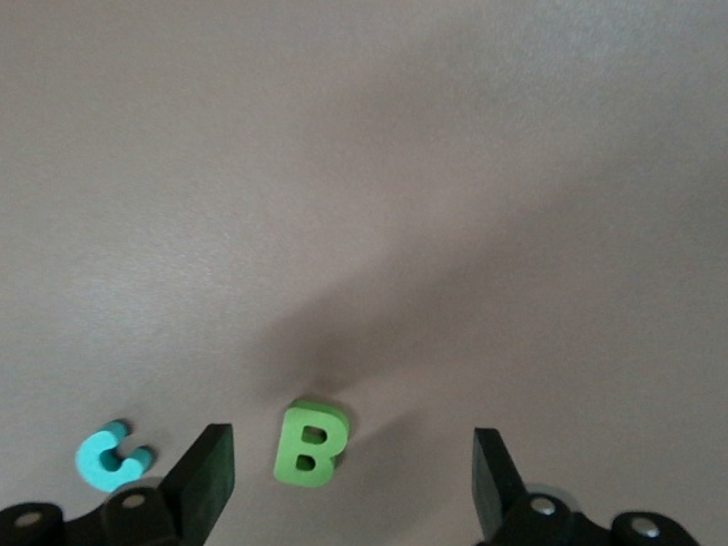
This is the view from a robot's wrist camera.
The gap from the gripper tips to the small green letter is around 4 cm.
